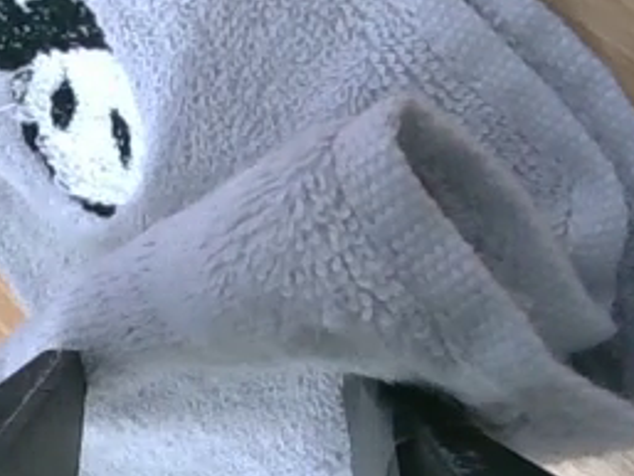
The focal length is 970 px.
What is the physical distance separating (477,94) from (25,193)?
0.101m

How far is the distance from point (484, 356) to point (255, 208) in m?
0.033

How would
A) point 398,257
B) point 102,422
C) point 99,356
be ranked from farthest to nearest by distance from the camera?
point 102,422 > point 99,356 > point 398,257

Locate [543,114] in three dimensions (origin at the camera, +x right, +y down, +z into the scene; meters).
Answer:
(0.028, -0.015, 0.122)

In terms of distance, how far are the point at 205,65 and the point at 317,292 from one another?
0.047 m

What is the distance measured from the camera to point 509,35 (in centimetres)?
12.4

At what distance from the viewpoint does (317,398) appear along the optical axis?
148 mm

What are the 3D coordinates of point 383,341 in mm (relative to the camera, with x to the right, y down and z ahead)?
(8, 12, 116)

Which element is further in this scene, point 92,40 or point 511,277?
point 92,40

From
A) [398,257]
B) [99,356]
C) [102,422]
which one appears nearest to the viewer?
[398,257]

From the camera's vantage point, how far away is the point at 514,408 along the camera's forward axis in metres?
0.118

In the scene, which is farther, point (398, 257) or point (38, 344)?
point (38, 344)

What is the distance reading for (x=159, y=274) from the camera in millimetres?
131

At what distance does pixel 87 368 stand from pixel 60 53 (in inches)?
2.22

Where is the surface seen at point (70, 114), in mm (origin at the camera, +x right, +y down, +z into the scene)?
(-44, -22, 169)

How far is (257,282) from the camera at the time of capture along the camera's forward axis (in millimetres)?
119

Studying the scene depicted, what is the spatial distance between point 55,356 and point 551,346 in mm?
67

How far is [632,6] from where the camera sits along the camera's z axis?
0.375 ft

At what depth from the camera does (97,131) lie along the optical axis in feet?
0.544

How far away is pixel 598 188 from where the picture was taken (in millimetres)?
122

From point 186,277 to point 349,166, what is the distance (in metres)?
0.028

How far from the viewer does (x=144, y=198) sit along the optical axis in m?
0.164
